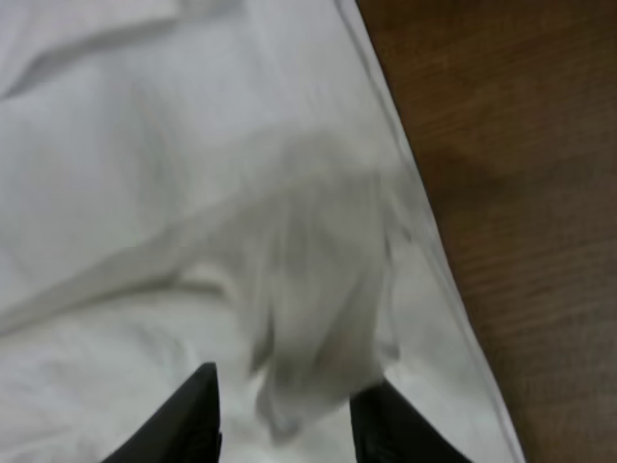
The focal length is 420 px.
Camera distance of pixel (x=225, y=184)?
It's roughly 13.7 centimeters from the lens.
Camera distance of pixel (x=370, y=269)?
It's roughly 13.8 centimeters from the lens.
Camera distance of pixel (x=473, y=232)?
It's roughly 13.3 centimeters from the lens.
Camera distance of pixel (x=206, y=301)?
It's roughly 14.7 centimeters from the lens.
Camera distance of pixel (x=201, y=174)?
It's roughly 13.8 centimeters from the lens.
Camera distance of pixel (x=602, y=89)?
It's roughly 12.1 centimeters from the lens.
